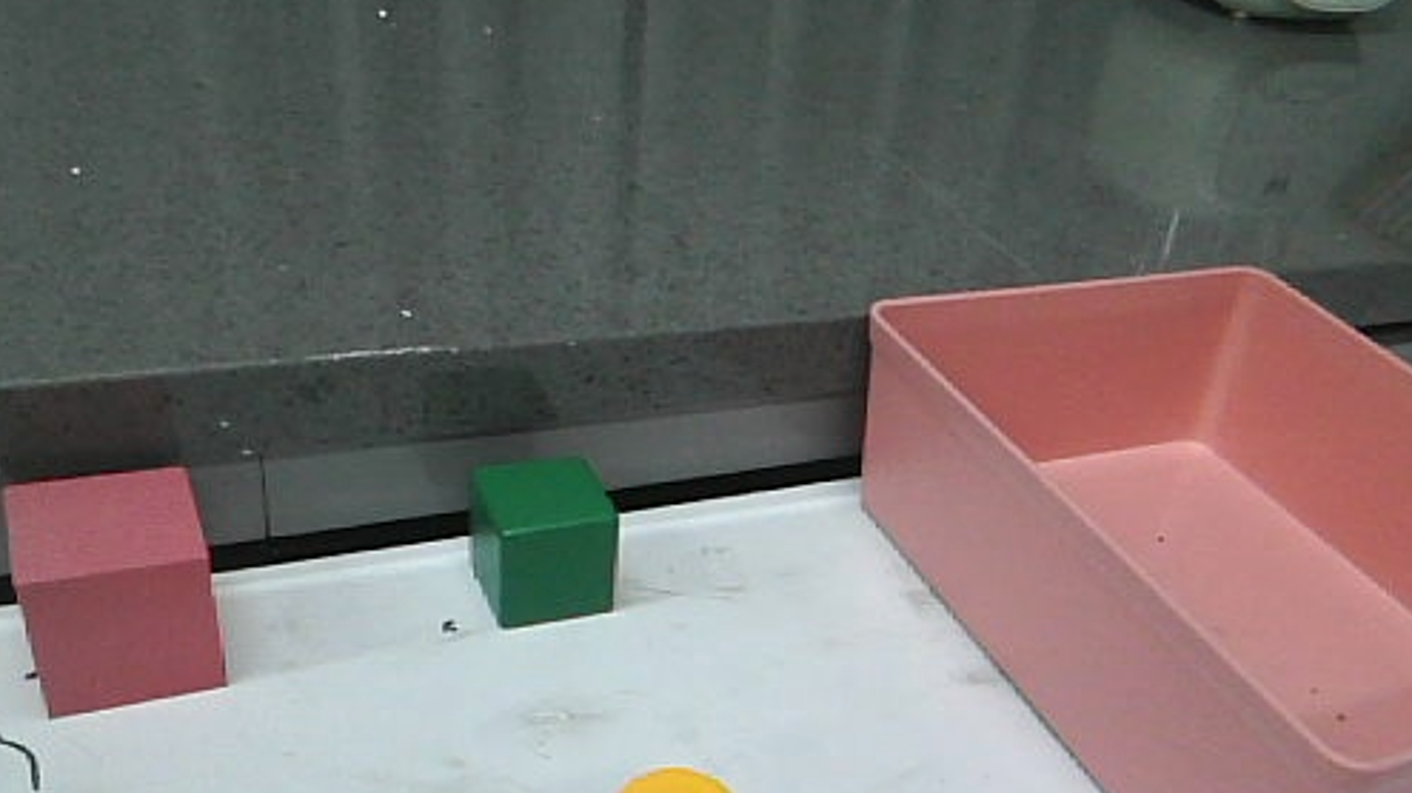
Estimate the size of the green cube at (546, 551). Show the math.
Real size: about 6.7 cm
Edges: (534, 460), (556, 621)
Size in the image = sqrt((556 - 534)^2 + (621 - 460)^2) = 162 px
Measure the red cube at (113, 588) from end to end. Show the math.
Real size: about 8.0 cm
Edges: (97, 479), (131, 699)
Size in the image = sqrt((131 - 97)^2 + (699 - 479)^2) = 223 px
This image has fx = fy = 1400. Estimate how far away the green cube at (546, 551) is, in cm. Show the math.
Depth = focal length * real size / size in the image = 1400 * 6.7 / 162 = 57.9 cm
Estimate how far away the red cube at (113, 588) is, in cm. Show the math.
Depth = focal length * real size / size in the image = 1400 * 8.0 / 223 = 50.2 cm
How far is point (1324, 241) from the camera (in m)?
0.803
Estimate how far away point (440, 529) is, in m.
0.614
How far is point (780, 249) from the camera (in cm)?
68.0
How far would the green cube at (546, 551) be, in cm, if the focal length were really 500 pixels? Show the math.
Depth = focal length * real size / size in the image = 500 * 6.7 / 162 = 20.7 cm
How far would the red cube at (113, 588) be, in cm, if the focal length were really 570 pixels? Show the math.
Depth = focal length * real size / size in the image = 570 * 8.0 / 223 = 20.4 cm
